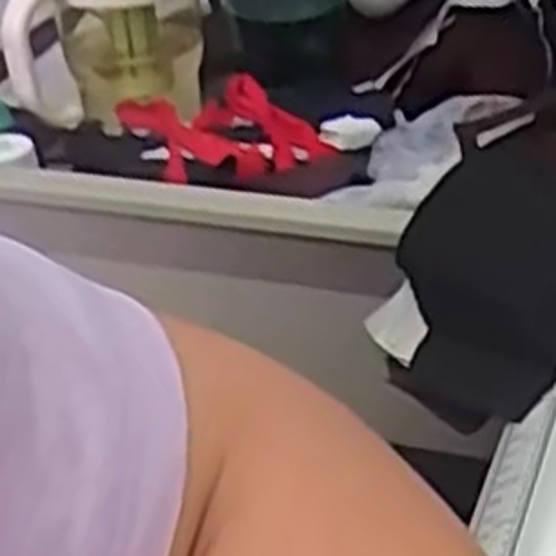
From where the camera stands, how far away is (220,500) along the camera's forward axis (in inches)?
10.91

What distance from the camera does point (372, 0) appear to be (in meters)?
0.93

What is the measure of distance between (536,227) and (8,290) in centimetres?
31.4

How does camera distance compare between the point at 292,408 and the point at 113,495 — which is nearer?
the point at 113,495

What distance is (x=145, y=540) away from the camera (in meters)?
0.26

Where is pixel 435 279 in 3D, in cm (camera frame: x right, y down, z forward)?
(7.2, 0.1, 55.8)

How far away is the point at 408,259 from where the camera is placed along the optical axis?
0.57m

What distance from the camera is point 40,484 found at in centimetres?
25.7

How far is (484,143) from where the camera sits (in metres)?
0.60

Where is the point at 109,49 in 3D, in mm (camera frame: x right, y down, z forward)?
(-117, -160, 871)

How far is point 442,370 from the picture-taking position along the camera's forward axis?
569 mm

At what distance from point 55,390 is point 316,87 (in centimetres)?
69.9

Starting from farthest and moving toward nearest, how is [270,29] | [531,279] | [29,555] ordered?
[270,29]
[531,279]
[29,555]

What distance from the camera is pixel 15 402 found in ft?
0.85

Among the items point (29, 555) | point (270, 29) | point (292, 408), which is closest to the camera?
point (29, 555)

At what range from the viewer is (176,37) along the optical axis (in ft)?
2.98

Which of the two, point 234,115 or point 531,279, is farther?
point 234,115

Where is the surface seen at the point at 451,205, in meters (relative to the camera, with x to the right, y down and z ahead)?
(0.081, -0.034, 0.571)

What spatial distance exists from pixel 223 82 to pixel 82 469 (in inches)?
25.36

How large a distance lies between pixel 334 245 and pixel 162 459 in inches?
14.62

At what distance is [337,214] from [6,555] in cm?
39.7

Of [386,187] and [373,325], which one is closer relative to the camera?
[373,325]

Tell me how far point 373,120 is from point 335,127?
0.03 metres
